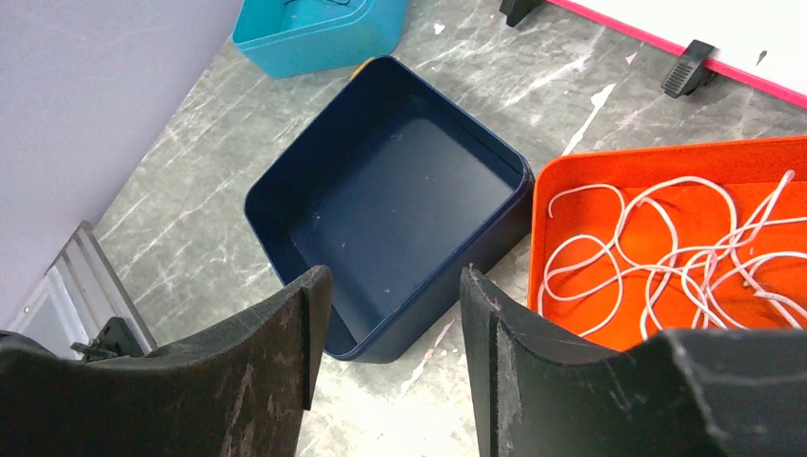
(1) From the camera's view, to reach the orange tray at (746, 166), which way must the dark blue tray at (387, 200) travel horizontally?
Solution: right
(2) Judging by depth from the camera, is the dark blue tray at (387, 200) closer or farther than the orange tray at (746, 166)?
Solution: farther
